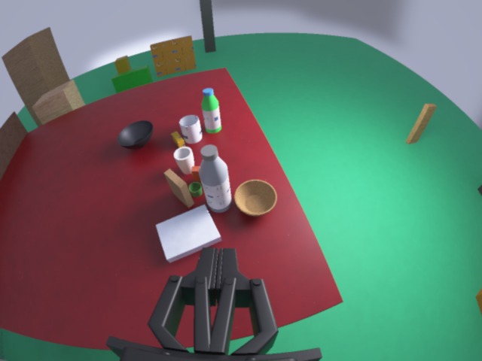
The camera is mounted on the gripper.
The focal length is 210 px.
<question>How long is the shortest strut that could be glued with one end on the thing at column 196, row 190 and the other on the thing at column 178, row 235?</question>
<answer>4.1 cm</answer>
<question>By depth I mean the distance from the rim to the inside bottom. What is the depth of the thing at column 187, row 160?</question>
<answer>5.8 cm</answer>
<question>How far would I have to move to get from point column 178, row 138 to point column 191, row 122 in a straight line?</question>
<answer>7.2 cm</answer>
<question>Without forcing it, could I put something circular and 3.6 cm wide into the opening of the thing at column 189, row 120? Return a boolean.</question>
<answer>True</answer>
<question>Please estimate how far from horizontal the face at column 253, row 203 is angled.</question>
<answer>0 deg</answer>
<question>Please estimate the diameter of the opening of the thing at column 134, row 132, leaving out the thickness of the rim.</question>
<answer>12.9 cm</answer>
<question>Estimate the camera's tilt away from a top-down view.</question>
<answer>38 deg</answer>
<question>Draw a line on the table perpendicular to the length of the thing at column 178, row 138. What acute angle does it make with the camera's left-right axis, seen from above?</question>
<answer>33 deg</answer>
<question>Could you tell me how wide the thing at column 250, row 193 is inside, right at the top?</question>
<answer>9.0 cm</answer>
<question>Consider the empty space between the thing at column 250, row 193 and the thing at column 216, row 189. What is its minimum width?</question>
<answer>1.0 cm</answer>
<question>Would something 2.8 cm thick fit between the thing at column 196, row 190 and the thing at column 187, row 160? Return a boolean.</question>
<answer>True</answer>
